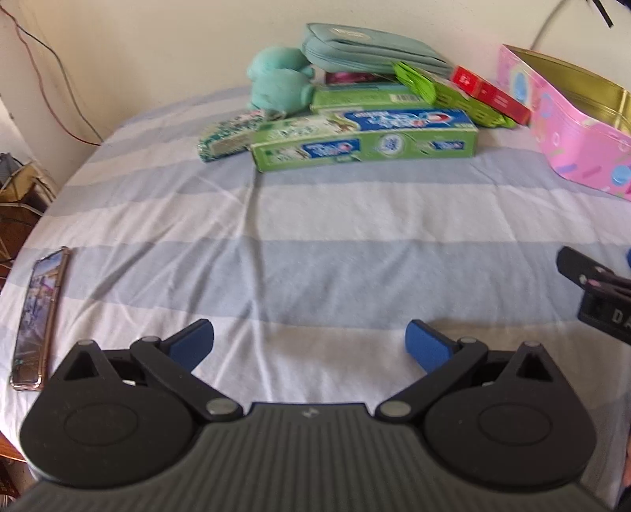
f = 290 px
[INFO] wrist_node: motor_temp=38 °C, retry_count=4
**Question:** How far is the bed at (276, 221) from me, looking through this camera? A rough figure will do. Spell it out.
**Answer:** Twenty-two centimetres.

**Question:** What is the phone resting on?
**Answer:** The phone is on the striped cloth.

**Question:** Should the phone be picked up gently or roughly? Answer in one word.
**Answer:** Gently

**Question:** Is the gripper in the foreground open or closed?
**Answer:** Open

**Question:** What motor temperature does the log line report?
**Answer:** 38 °C

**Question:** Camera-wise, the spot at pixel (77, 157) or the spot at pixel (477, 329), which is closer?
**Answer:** The spot at pixel (477, 329).

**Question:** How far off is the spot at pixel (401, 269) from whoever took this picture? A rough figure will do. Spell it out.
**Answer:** Seventeen centimetres.

